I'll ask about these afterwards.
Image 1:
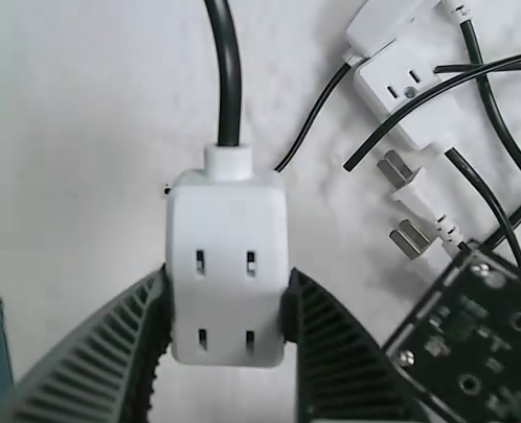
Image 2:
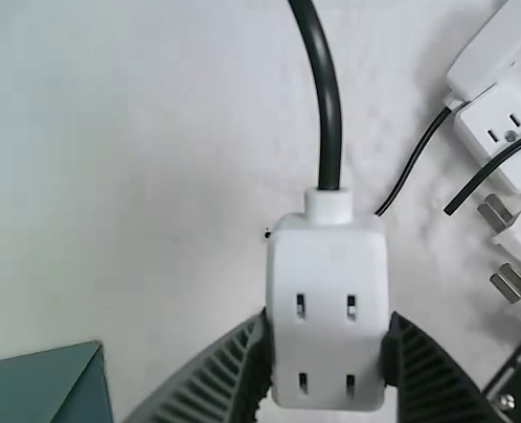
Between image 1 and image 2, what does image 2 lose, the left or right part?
right
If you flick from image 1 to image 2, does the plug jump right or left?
right
